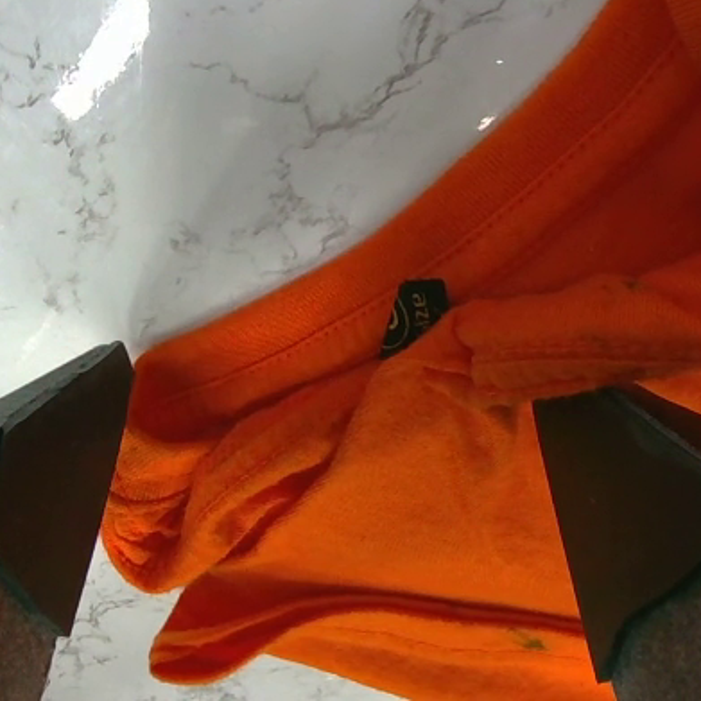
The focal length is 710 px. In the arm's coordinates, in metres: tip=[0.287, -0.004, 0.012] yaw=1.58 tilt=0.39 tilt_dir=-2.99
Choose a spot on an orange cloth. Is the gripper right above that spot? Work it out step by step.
Orange cloth: at (675, 225)
Going straight down, the gripper lands at: (324, 361)
Gap right in the picture ≈ 0.062 m
Gap up in the picture ≈ 0.036 m
Picture right, in the arm's axes = (cos(yaw), sin(yaw)) = (cos(1.58), sin(1.58)) = (-0.009, 1.000)
Picture up, in the arm's axes = (-sin(yaw), cos(yaw)) = (-1.000, -0.009)
Move = gap right × picture right + gap up × picture up = 0.062 × (-0.009, 1.000) + 0.036 × (-1.000, -0.009) = (-0.037, 0.062) m
New position = tip + move = (0.287, -0.004) + (-0.037, 0.062) = (0.250, 0.058) m
Length of the move = √((-0.037)² + 0.062²) = 0.072 m
Lined up (within 0.02 m)? 0.072 ≥ 0.02, so no
